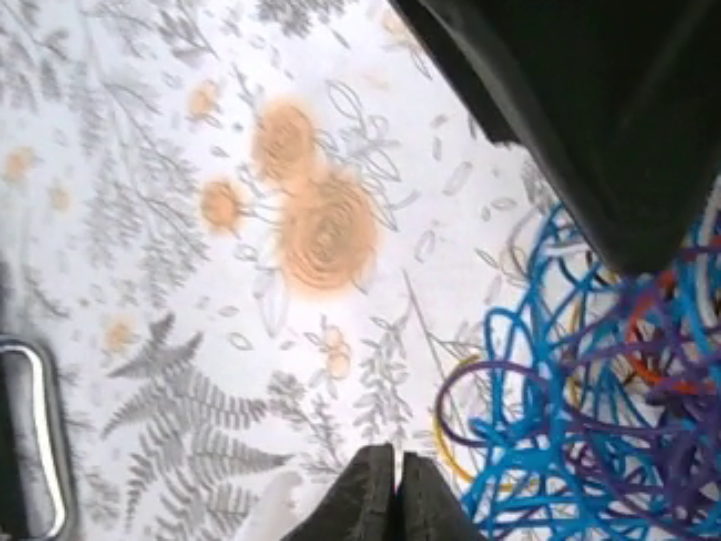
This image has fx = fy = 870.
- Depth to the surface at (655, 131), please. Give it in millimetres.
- 134 millimetres
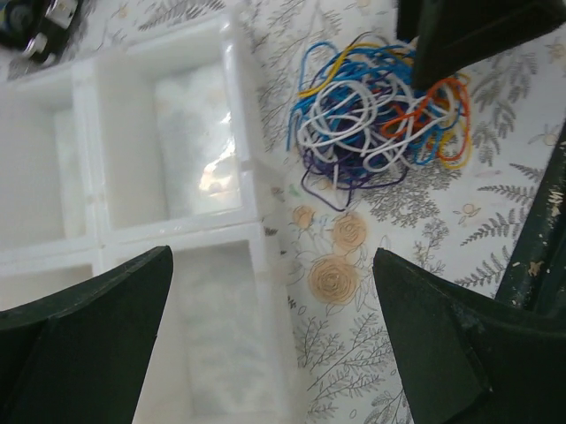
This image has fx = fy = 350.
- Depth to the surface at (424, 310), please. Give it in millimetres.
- 101 millimetres
